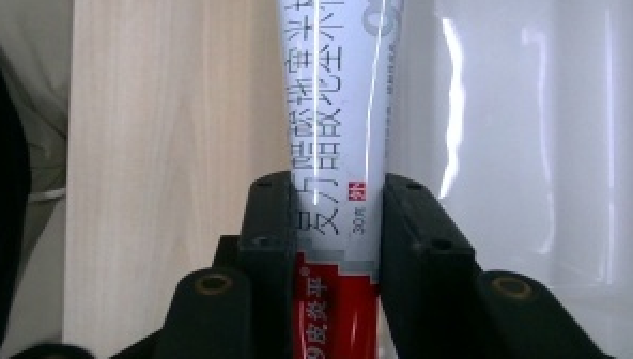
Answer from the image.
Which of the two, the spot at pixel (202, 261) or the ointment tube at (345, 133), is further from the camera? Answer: The spot at pixel (202, 261) lies farther out.
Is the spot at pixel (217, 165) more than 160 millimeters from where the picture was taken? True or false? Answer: True.
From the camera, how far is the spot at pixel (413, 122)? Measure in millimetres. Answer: It's about 293 millimeters away.
